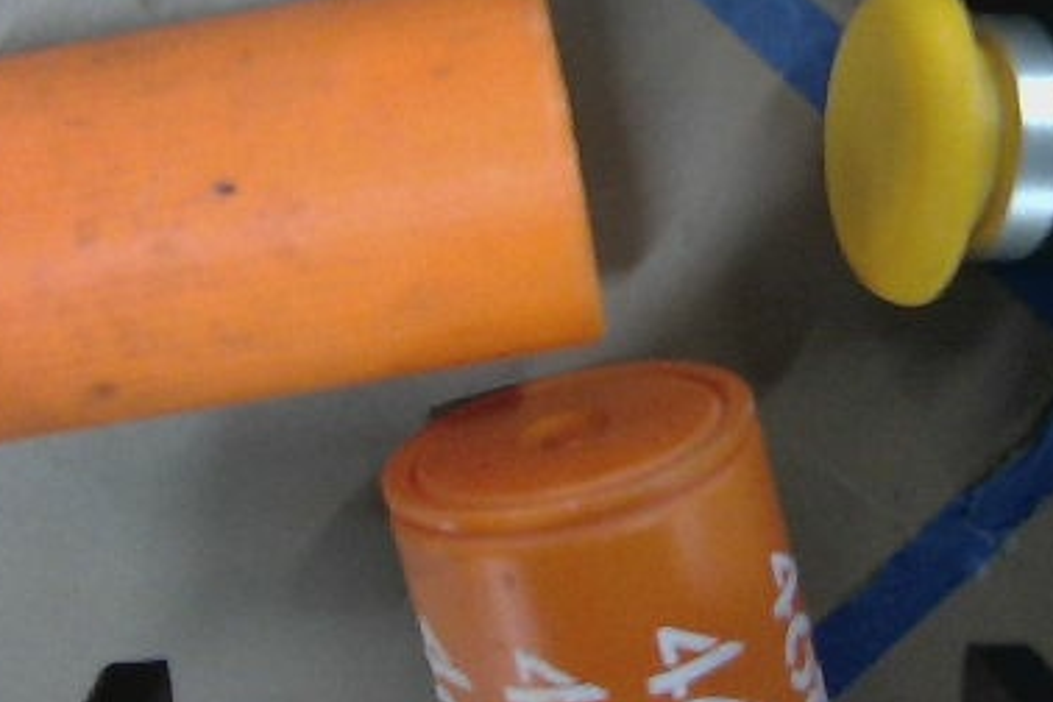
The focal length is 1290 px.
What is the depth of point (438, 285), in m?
0.13
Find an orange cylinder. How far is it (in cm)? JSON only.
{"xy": [316, 193], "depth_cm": 13.1}
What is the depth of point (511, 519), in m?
0.14
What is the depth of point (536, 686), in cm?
13.9
